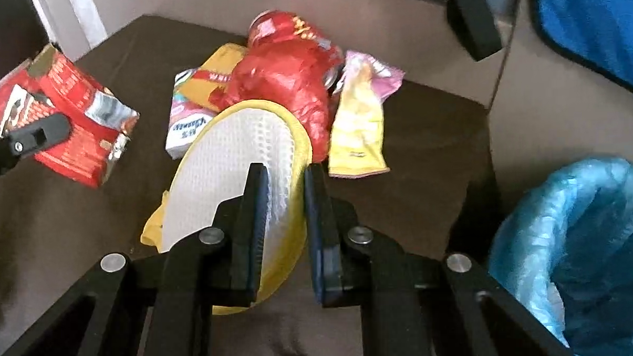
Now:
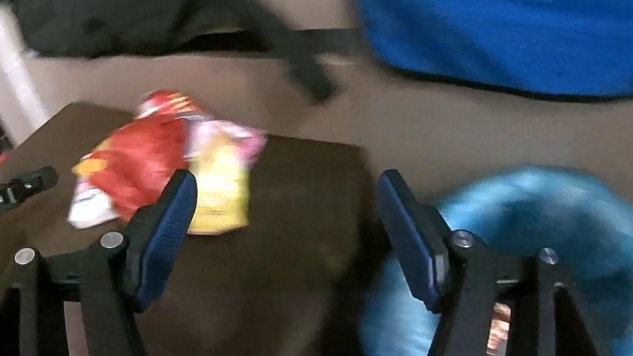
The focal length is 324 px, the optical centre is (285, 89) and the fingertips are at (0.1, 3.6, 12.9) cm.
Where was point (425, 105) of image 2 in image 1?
[558, 81]
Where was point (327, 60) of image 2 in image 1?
[496, 18]
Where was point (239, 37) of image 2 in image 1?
out of view
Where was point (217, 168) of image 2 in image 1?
[357, 106]
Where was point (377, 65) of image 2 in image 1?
[530, 32]
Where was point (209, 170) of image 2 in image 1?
[349, 108]
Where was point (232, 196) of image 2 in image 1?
[372, 137]
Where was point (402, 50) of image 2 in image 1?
[561, 26]
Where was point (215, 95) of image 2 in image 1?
[343, 26]
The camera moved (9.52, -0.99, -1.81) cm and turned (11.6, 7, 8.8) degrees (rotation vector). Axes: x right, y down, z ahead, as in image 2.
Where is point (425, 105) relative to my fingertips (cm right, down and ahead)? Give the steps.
In image 1: (558, 81)
Lens distortion: too large to triangulate
Estimated depth ≈ 25.1 cm
Right of the camera ≈ 11.6 cm
Down from the camera ≈ 1.4 cm
Offset = (right, down, depth) - fingertips = (11.6, 1.4, 25.1) - (0.1, 3.6, 12.9) = (11.5, -2.2, 12.2) cm
Is that point where the fingertips would close? no
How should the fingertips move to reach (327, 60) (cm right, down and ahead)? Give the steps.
In image 1: (496, 18)
Lens distortion: too large to triangulate
Estimated depth ≈ 27.4 cm
Right of the camera = (x - centre x) * depth / focal length = (327 - 285) * 27.4 / 324 = 3.6 cm
Down from the camera = (y - centre y) * depth / focal length = (60 - 89) * 27.4 / 324 = -2.5 cm
Offset = (right, down, depth) - fingertips = (3.6, -2.5, 27.4) - (0.1, 3.6, 12.9) = (3.5, -6.1, 14.5) cm
Is that point where the fingertips would close? no
